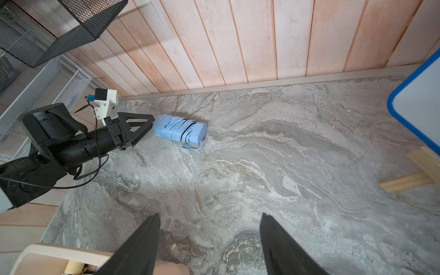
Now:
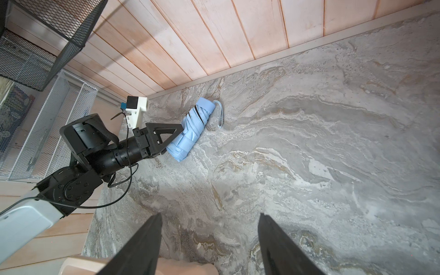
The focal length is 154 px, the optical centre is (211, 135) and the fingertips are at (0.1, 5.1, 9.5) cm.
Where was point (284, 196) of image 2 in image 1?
[259, 205]
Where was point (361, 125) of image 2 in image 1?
[326, 152]
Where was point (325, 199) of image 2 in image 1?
[293, 210]
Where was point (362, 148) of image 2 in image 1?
[325, 172]
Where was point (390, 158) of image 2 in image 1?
[344, 182]
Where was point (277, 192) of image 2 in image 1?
[253, 201]
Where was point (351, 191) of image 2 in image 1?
[313, 206]
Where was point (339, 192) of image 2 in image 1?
[304, 206]
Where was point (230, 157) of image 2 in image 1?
[215, 165]
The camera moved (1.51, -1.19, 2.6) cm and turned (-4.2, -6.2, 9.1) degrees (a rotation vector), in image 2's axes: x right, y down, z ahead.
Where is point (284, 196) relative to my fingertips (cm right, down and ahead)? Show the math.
In image 1: (259, 205)
Lens distortion: small, but non-square pixels can throw off triangulation
Depth by eye ~ 25.2 cm
Right of the camera ~ 12.0 cm
Down from the camera ~ 9.3 cm
From the fingertips = (right, down, depth) - fingertips = (12.0, 9.3, 25.2) - (0.1, 5.1, 9.5) = (11.9, 4.2, 15.7) cm
Is that point where the fingertips would close? no
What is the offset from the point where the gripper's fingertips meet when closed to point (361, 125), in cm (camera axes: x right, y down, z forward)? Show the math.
In image 1: (326, 152)
Lens distortion: small
With the camera's turn undone = (326, 152) rotated by (4.2, 6.2, -9.1) degrees = (355, 120)
Shift in x = 355 - 361 = -6 px, too small to triangulate
Depth by eye ~ 22.6 cm
Right of the camera = (x - centre x) * depth / focal length = (361 - 211) * 22.6 / 154 = 22.0 cm
Down from the camera = (y - centre y) * depth / focal length = (125 - 135) * 22.6 / 154 = -1.5 cm
From the fingertips = (right, down, depth) - fingertips = (22.0, -1.5, 22.6) - (0.1, 5.1, 9.5) = (21.9, -6.6, 13.1) cm
Is that point where the fingertips would close? no
